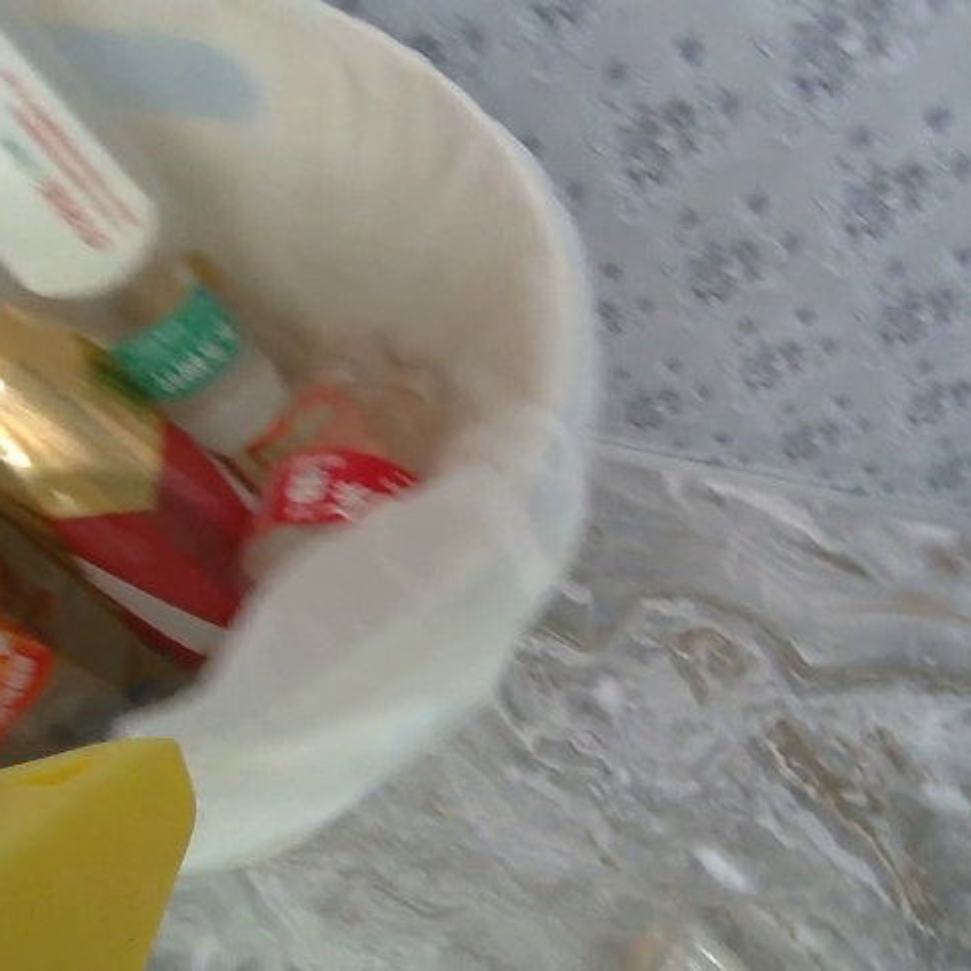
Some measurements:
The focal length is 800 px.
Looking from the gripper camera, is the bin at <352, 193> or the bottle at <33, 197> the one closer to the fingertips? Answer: the bottle
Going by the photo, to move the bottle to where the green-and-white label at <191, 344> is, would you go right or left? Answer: right
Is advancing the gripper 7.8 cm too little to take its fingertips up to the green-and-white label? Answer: yes
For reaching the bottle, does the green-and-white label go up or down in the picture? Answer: up
